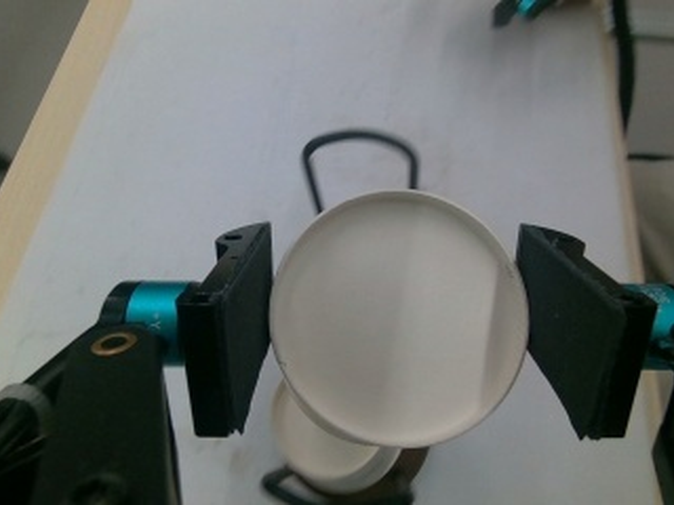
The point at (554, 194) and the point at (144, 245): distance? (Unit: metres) 0.350 metres.
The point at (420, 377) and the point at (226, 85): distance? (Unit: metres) 0.440 metres.
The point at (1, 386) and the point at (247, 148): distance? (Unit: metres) 0.275 metres.
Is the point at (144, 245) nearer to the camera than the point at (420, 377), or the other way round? The point at (420, 377).
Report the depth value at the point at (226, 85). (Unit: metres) 0.458 metres.
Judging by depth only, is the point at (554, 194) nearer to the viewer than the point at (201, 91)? Yes.
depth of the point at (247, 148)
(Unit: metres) 0.425 metres.
